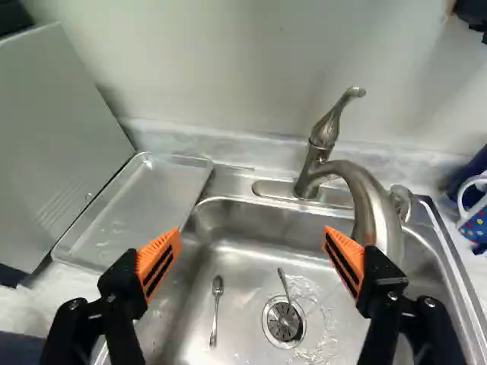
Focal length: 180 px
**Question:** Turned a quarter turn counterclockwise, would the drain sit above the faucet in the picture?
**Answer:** no

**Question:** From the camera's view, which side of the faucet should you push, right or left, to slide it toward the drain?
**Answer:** right

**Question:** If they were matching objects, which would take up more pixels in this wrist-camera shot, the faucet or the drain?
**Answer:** the faucet

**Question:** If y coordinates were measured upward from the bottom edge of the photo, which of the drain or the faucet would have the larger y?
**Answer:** the faucet

